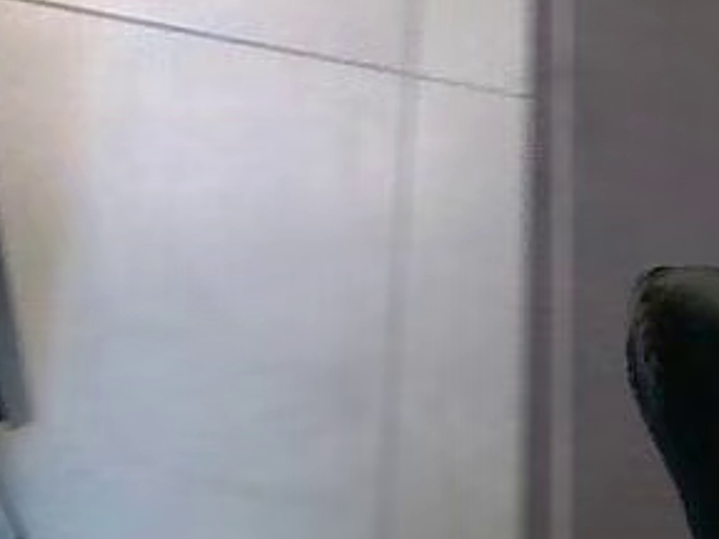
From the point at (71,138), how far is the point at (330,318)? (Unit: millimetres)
Just about 232 millimetres.
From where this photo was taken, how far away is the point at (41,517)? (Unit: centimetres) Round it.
That's 64 centimetres.
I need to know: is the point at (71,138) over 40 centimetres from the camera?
yes
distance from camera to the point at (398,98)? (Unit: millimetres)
I'd estimate 801 millimetres.
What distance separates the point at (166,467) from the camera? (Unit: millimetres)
Roughly 672 millimetres.
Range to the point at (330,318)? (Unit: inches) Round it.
The point at (330,318) sits about 29 inches away.
